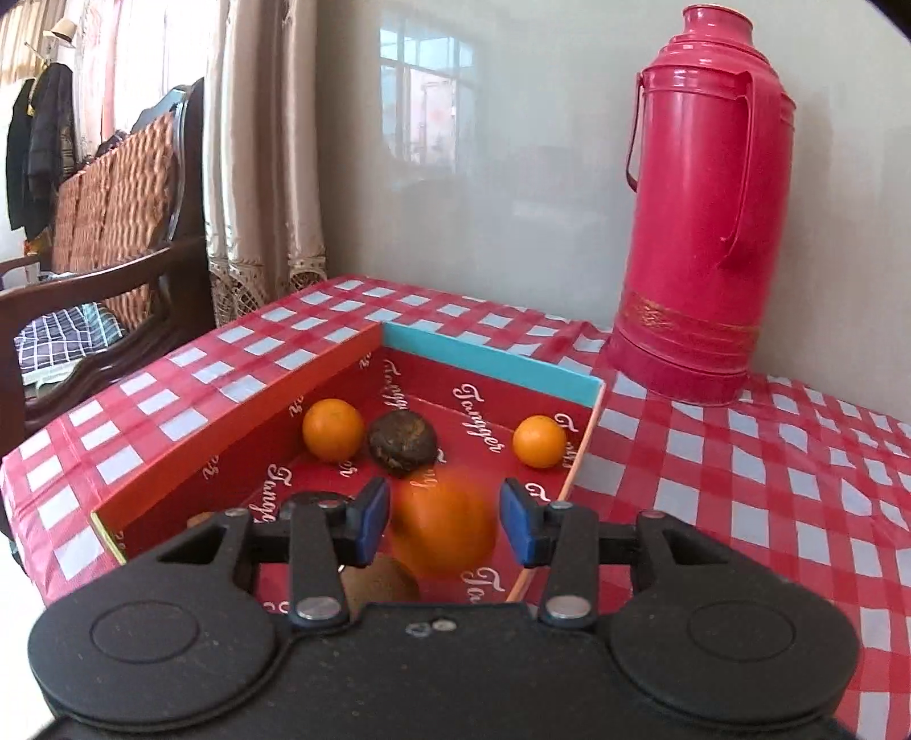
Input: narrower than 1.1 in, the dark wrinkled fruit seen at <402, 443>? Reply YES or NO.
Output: NO.
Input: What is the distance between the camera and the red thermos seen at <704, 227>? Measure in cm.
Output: 26.5 cm.
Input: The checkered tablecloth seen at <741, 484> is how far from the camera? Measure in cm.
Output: 24.0 cm.
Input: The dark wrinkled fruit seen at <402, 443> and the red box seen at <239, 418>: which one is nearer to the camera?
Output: The red box.
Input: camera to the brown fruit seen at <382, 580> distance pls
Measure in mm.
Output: 138 mm.
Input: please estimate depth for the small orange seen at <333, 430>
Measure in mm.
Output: 241 mm.
